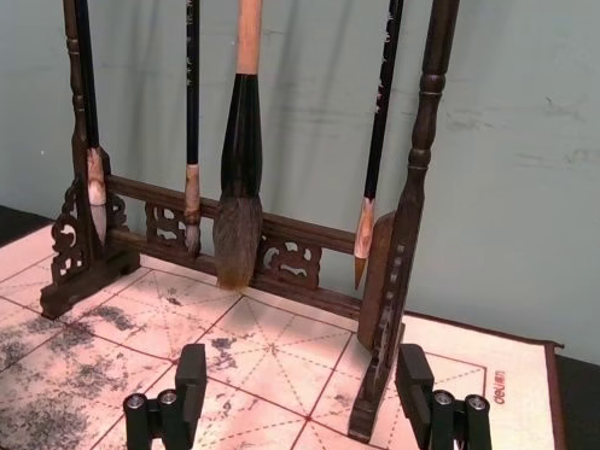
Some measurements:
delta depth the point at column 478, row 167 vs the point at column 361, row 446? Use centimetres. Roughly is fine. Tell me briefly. Just about 8 cm.
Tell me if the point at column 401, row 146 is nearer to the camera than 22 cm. no
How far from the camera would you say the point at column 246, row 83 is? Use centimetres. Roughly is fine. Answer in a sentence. I'd estimate 26 cm.
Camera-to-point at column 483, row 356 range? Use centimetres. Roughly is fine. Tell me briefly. 36 cm.
